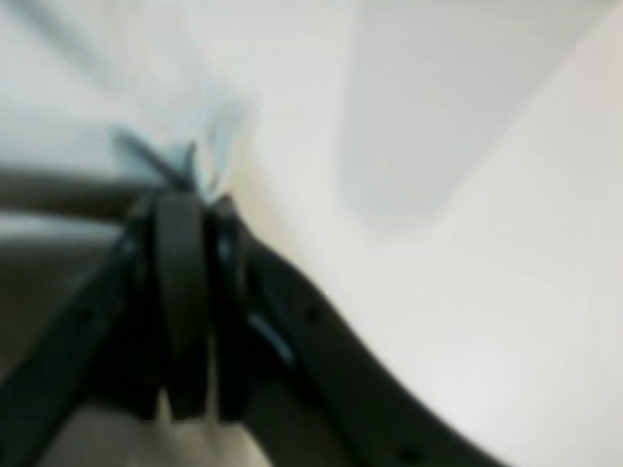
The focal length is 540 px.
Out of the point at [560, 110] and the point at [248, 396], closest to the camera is the point at [248, 396].
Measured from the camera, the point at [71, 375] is seven centimetres away.
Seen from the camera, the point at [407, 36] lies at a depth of thirty-six centimetres.
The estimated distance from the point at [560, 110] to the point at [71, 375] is thirty-eight centimetres.
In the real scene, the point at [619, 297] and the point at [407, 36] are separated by twenty centimetres, point to point.
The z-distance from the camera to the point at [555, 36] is forty centimetres.
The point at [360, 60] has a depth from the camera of thirty-four centimetres.
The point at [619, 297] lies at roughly thirty-five centimetres from the camera.
